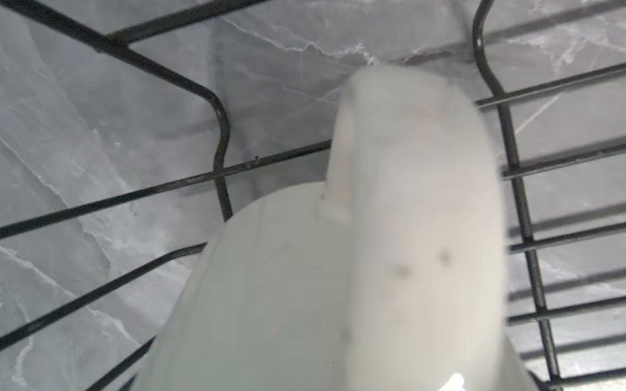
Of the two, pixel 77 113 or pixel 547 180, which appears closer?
pixel 547 180

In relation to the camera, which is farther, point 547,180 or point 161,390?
point 547,180

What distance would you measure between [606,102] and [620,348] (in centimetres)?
9.6

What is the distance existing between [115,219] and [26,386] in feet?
0.309

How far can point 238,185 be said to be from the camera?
0.172 m

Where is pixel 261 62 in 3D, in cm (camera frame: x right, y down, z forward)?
(-2.1, -5.2, 16.2)

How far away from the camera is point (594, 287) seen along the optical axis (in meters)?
0.153

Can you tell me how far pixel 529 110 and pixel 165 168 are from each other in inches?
6.10

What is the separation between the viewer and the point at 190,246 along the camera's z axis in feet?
0.594

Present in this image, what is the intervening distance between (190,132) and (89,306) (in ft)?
0.304

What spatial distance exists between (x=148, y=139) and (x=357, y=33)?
0.100 m

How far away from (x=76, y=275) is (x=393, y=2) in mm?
183

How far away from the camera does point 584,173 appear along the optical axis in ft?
0.480

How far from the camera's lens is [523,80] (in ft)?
0.476

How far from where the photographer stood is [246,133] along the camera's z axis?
16.8 cm

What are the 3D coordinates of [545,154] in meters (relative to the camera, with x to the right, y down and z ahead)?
(0.093, -0.015, 0.148)

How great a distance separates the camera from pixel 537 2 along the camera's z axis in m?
0.140

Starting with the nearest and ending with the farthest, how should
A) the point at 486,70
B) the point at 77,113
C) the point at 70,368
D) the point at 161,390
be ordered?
the point at 161,390
the point at 486,70
the point at 77,113
the point at 70,368

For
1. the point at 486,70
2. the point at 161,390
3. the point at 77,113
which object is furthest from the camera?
the point at 77,113

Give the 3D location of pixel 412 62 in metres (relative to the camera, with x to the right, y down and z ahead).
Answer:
(0.041, -0.051, 0.151)

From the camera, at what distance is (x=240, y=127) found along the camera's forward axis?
0.167m

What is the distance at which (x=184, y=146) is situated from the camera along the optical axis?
174 mm

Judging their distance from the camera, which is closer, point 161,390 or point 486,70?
point 161,390
